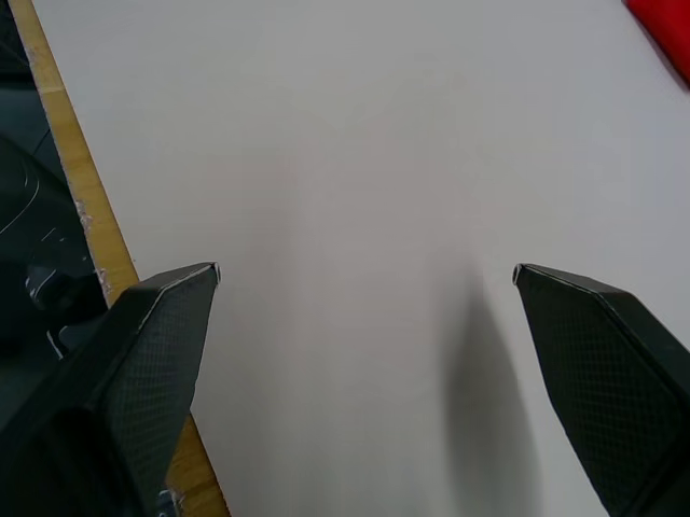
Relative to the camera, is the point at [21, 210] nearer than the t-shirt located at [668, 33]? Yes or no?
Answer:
No
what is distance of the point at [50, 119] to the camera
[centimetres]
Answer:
Approximately 14.0 cm
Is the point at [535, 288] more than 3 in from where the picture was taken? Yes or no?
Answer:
Yes
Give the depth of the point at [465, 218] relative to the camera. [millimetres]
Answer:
Approximately 130 mm
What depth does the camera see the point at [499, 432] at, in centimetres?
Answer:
Approximately 10.1 cm
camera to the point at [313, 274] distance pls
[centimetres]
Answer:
Approximately 11.6 cm
